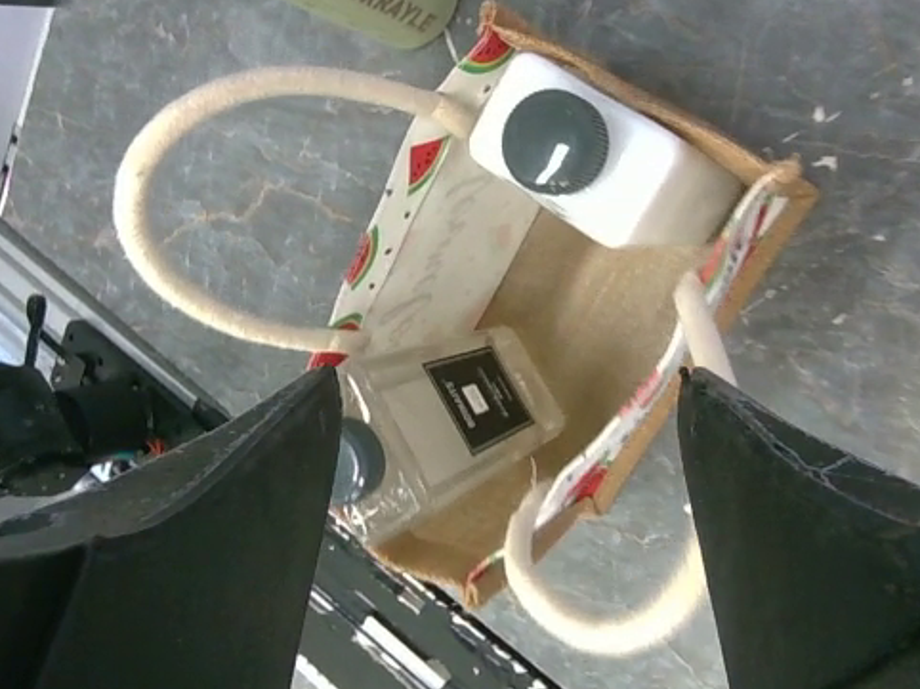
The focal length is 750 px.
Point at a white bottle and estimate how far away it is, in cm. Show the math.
Position in the image: (594, 161)
Edges: (568, 221), (635, 112)
Apparent span = √((635 − 568)² + (221 − 112)²) = 128 px
Physical span ≈ 4.4 cm
Distance from the camera = focal length × physical span ÷ apparent span = 750 × 4.4 ÷ 128 = 25.8 cm
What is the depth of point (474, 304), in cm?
44.2
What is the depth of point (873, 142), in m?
0.371
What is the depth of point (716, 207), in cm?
33.4
